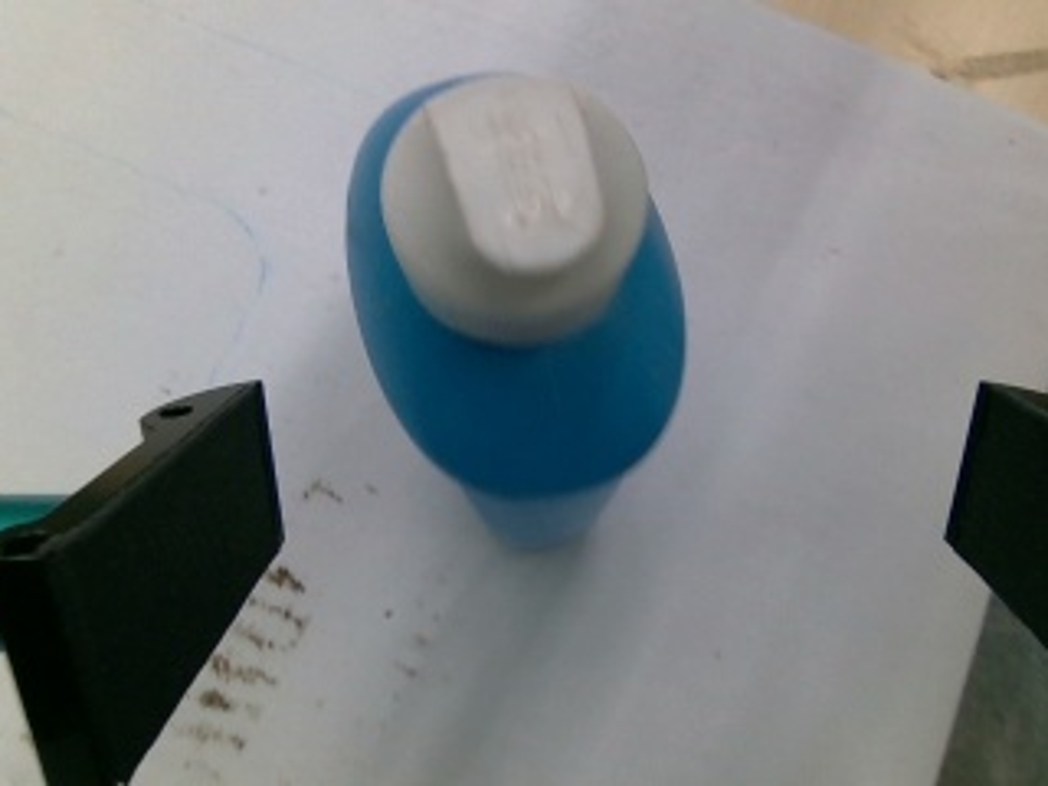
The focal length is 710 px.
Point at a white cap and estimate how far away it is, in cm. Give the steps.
Pixel: (512, 178)
Endpoints: (514, 76), (514, 342)
Size in the image = 342 − 76 = 266 px
Real size ≈ 3.1 cm
Depth = focal length × real size / size in the image = 710 × 3.1 / 266 = 8.3 cm
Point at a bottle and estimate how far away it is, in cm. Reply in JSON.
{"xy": [512, 280], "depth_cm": 7.6}
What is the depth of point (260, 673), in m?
0.245
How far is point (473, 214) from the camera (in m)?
0.075
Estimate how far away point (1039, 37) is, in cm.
34.0
